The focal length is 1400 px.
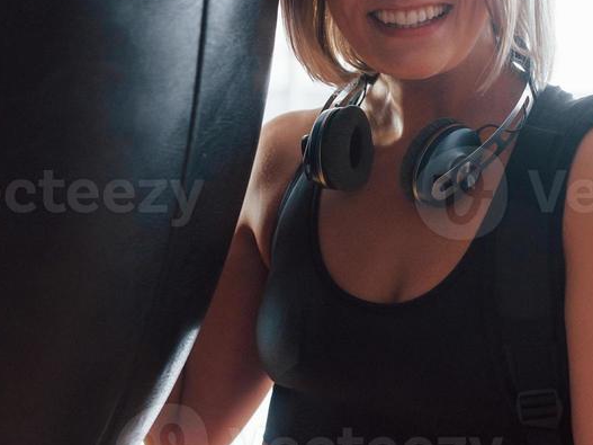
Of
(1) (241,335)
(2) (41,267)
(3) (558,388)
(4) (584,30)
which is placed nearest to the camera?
(2) (41,267)

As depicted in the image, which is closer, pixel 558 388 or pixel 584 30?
pixel 558 388

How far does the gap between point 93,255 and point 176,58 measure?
0.32ft

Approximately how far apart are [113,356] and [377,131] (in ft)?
1.59

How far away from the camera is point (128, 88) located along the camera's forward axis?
2.03 feet

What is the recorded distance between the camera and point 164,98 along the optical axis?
0.64 m

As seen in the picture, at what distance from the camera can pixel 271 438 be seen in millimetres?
1101

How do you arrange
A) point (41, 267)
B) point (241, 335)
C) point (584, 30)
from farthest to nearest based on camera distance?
point (584, 30) > point (241, 335) > point (41, 267)

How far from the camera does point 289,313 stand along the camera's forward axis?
1.02 m

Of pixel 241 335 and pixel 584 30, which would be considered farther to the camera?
pixel 584 30

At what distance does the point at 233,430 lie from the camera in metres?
1.13

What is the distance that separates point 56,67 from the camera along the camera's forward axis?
23.3 inches

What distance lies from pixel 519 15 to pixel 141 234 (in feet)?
1.41

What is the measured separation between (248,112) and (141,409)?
0.54 ft

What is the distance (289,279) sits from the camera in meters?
1.03

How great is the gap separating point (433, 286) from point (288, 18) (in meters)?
0.21

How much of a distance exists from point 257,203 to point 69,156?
545mm

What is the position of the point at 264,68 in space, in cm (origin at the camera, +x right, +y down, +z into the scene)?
(-2, -8, 74)

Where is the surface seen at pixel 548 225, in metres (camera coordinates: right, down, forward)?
(0.16, 0.00, 0.91)

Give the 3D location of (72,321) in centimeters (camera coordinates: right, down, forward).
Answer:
(-10, 5, 64)

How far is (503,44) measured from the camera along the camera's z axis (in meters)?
0.99

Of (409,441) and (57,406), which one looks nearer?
(57,406)

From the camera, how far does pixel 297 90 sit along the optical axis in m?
12.4
